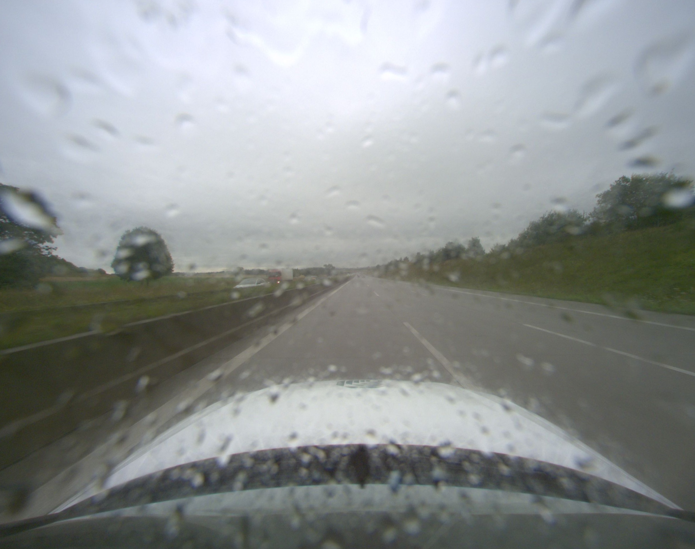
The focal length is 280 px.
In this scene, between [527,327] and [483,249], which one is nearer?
[527,327]

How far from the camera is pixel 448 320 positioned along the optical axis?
9.02 metres

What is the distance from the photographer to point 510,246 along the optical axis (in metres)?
47.2

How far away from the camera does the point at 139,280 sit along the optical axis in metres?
48.8

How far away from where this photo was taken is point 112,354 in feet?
11.7

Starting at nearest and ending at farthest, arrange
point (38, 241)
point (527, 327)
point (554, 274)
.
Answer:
point (527, 327), point (554, 274), point (38, 241)

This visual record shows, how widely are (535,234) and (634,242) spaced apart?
20.6 m

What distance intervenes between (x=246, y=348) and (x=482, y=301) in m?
13.3

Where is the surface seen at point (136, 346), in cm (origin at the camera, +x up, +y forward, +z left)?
(-96, 390, 286)

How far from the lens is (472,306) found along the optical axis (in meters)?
12.6

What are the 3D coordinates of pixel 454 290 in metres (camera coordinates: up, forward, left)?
(-1.47, 25.50, -9.79)

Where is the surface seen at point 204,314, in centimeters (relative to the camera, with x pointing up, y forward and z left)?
(-79, 566, 282)

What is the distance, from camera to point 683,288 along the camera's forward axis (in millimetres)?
13345

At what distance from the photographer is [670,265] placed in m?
16.0

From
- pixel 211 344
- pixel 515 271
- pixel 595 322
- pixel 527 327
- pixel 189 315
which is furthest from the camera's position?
pixel 515 271

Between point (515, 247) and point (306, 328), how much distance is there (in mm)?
47873

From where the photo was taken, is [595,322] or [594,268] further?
[594,268]

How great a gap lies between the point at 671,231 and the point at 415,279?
40008 mm

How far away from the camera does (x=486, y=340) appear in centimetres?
621

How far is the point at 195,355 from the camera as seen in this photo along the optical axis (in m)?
5.14

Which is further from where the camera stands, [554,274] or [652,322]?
[554,274]

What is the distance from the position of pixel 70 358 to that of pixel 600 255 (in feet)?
103

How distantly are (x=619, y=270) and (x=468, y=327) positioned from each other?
18927 millimetres
